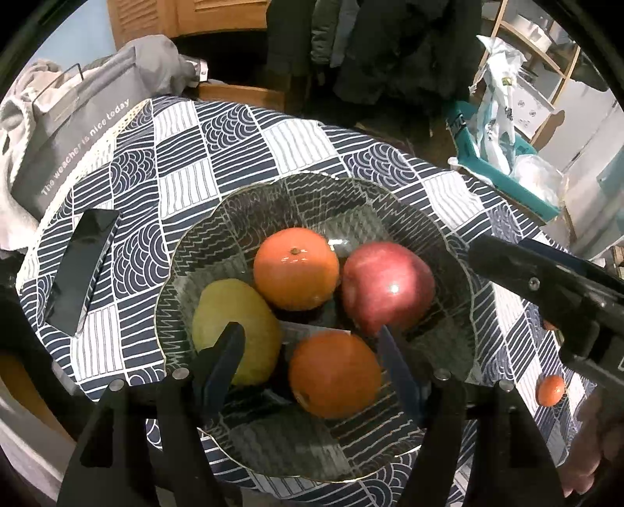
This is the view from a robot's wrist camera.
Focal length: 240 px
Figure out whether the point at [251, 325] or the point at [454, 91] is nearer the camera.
point at [251, 325]
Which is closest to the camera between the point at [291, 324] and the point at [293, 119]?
point at [291, 324]
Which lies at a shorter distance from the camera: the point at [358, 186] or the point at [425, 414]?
point at [425, 414]
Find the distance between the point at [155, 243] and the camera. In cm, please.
21
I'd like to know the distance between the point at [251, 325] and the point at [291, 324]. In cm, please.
5
